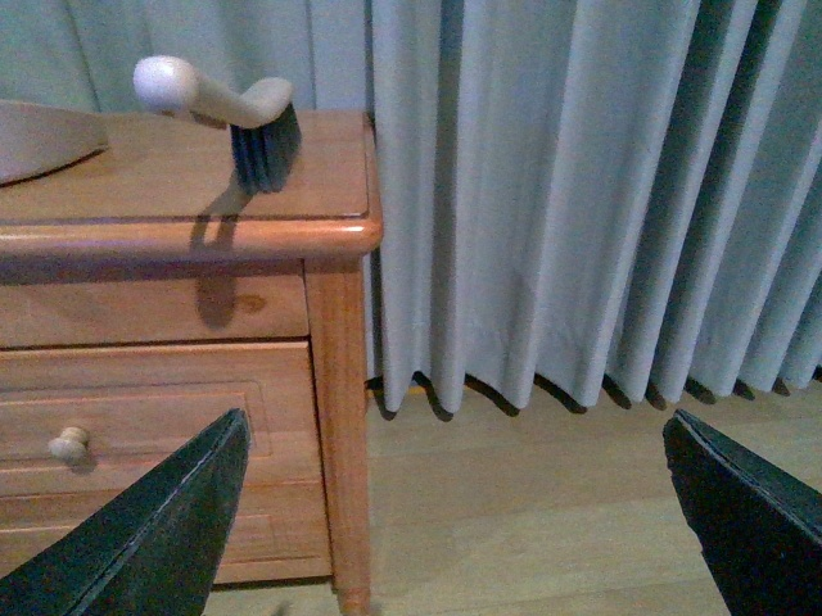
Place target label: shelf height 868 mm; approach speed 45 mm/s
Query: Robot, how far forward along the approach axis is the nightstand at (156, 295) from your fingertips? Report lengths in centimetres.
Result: The nightstand at (156, 295): 23.7 centimeters.
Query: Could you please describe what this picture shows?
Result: A wooden cabinet with a white-handled brush and part of a pale, rounded object on top stands beside long grey-blue curtains on a light wood floor, with two dark gripper fingers in the foreground.
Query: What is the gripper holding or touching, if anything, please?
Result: Nothing.
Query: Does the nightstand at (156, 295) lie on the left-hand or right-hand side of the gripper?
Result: Looks like left.
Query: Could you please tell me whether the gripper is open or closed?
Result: It is open.
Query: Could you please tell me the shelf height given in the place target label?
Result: 868 mm
